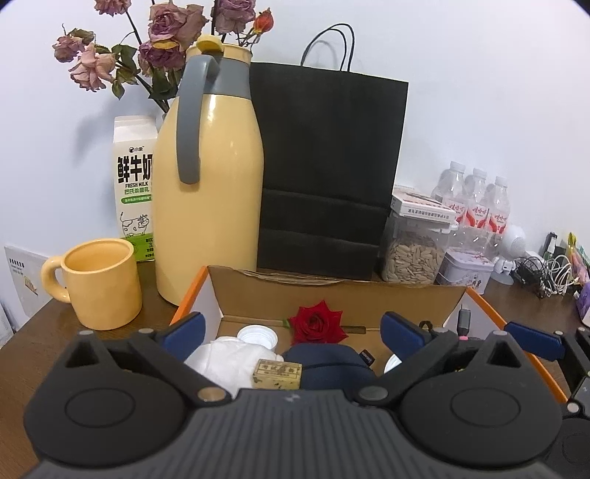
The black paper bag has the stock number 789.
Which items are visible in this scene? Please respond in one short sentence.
The scene shows a mug, a thermos jug, a milk carton, dried flowers, a paper bag, plastic bottles, a clear container and an open box holding several items.

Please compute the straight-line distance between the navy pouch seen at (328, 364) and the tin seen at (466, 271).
approximately 363 mm

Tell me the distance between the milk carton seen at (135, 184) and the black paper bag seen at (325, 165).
approximately 286 mm

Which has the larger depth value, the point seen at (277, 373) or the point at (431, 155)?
the point at (431, 155)

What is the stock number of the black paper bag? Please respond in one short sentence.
The stock number of the black paper bag is 789.

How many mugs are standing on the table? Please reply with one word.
One

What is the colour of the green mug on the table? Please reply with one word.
Yellow

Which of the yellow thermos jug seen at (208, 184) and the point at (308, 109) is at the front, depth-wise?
the yellow thermos jug seen at (208, 184)

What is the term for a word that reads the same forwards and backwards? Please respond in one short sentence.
Such a word is called a palindrome.

